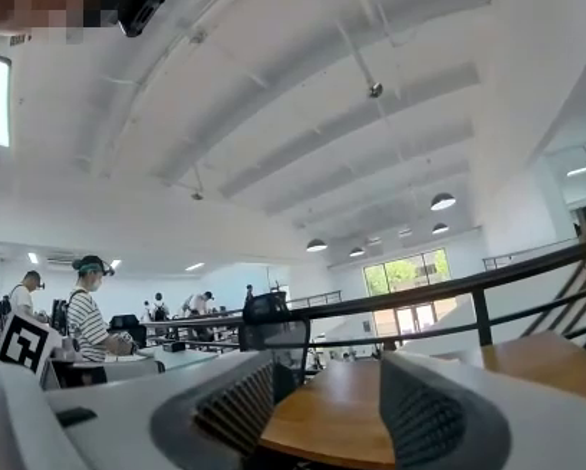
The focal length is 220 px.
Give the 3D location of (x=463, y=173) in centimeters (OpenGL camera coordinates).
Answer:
(421.5, 162.5, -435.4)

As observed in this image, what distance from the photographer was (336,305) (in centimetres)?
115.5

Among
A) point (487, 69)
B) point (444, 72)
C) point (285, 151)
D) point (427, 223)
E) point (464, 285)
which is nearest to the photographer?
point (464, 285)

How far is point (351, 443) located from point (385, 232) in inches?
249.82

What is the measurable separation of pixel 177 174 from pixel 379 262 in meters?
5.467

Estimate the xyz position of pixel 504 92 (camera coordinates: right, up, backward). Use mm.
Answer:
(2712, 1972, -1762)

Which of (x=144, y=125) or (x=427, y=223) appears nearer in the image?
(x=144, y=125)

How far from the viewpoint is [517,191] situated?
8.144ft

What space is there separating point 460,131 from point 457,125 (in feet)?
0.877

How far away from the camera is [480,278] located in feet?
2.448

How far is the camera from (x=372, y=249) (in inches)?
238.38

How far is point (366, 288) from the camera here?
5901 millimetres

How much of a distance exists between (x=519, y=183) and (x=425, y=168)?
237.9 centimetres

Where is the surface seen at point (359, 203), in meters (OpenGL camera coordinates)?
(1.815, 0.884, -5.714)

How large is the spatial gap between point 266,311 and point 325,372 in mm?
495

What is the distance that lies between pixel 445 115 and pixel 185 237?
5.756 meters

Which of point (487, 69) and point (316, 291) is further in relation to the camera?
point (316, 291)

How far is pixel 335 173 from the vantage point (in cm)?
495.5

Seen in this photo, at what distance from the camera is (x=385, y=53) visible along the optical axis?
84.72 inches

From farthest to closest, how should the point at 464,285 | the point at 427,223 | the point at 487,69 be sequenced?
the point at 427,223, the point at 487,69, the point at 464,285

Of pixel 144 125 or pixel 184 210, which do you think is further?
pixel 184 210

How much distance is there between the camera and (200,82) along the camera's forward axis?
7.638 ft

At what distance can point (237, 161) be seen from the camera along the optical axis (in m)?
4.100
